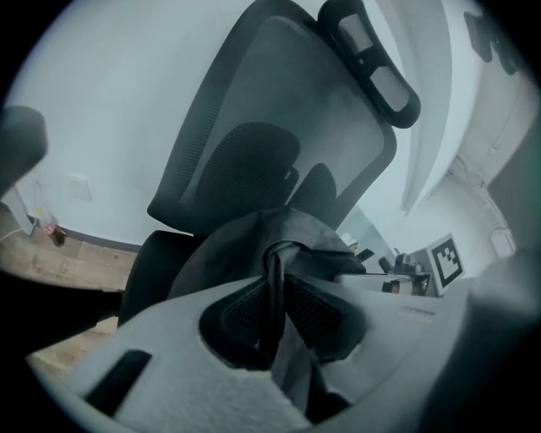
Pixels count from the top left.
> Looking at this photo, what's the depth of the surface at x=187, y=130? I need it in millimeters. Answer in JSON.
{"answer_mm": 160}
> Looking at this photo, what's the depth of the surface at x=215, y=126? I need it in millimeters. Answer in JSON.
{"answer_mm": 170}
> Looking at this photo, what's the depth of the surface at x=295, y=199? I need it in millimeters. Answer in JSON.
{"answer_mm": 278}
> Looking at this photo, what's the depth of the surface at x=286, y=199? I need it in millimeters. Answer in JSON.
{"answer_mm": 270}
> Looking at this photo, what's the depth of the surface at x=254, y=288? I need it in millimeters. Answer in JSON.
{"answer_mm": 84}
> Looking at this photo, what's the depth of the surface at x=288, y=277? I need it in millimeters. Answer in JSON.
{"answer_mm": 96}
